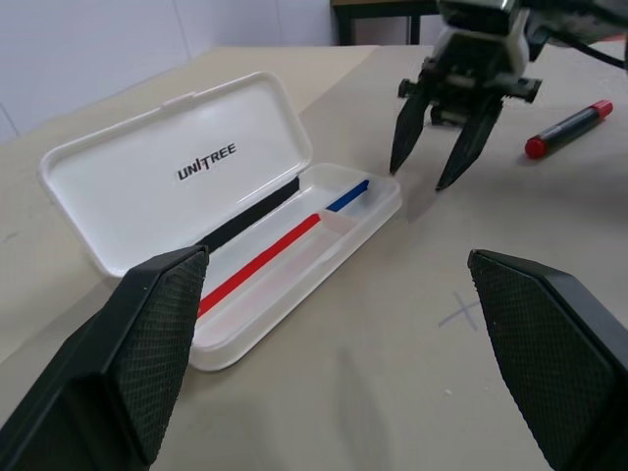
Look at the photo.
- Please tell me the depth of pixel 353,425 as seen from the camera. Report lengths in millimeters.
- Pixel 353,425 appears at a camera distance of 170 mm.
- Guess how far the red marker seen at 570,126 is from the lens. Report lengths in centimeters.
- From the viewpoint of this photo, the red marker seen at 570,126 is 34.0 cm away.
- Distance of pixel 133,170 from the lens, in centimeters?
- The estimated depth of pixel 133,170 from the camera is 23.2 cm.
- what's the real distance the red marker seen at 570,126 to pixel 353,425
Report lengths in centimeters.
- In the real scene, the red marker seen at 570,126 and pixel 353,425 are separated by 32.6 cm, point to point.
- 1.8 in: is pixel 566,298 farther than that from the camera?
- Yep
